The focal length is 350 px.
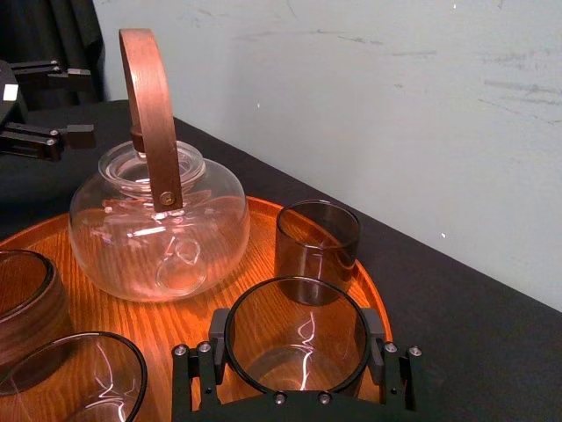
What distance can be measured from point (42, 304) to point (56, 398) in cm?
5.1

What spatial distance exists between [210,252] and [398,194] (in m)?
0.22

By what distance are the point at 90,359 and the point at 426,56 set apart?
33.8cm

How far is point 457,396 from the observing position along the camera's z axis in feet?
0.71

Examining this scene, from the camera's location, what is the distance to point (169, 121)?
0.20m

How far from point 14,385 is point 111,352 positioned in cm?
4.0

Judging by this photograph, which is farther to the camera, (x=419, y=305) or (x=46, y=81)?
(x=46, y=81)

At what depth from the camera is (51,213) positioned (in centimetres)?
37.7

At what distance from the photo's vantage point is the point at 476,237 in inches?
12.76

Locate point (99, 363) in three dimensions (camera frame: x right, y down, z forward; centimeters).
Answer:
(-9.9, 7.9, 18.5)

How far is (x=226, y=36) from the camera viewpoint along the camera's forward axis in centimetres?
49.3

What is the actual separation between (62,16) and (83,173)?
1.766 feet

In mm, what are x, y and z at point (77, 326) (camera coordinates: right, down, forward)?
(-148, 79, 247)

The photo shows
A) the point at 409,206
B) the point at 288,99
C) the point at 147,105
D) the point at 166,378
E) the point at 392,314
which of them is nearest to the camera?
the point at 147,105

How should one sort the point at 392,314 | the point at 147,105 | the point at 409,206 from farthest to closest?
the point at 409,206
the point at 392,314
the point at 147,105

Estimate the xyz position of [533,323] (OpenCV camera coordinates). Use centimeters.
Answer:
(19.8, 8.5, 27.0)

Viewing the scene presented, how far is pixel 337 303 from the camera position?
0.18 m

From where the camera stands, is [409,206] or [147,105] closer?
[147,105]

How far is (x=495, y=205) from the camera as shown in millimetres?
302

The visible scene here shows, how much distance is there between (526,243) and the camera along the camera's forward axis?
0.29 m

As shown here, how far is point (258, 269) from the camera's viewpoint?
12.12 inches

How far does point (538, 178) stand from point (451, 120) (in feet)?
0.28

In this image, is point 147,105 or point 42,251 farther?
point 42,251
